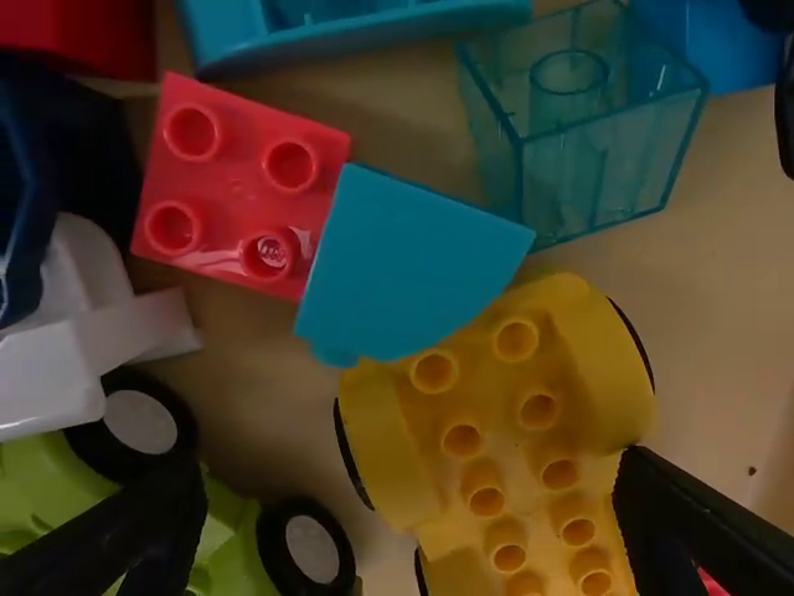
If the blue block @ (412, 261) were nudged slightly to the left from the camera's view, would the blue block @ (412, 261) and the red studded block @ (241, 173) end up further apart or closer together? closer together
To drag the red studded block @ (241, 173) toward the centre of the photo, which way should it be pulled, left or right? right
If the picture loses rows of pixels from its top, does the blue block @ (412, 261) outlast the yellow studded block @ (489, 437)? no
